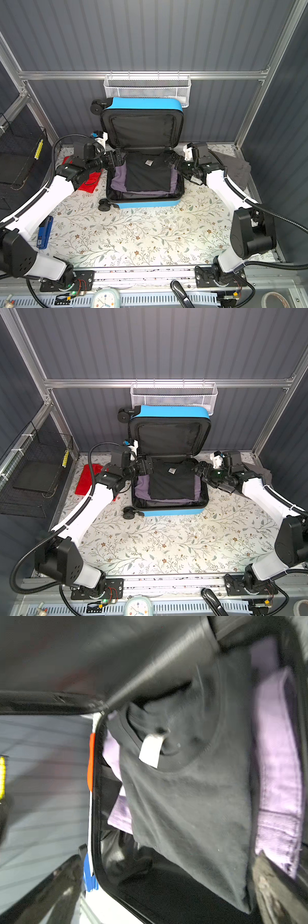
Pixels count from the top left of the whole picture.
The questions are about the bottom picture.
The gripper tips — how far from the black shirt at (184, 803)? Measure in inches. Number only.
4.3

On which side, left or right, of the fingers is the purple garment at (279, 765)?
right

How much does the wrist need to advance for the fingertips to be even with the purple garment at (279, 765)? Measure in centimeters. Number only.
6.6

